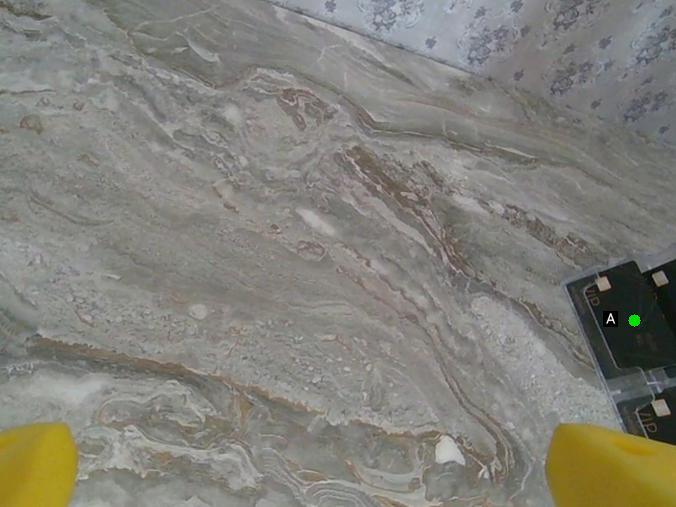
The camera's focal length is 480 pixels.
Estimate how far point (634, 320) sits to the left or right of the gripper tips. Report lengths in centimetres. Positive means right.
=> +25.5
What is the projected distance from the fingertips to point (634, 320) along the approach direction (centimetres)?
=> 25.0
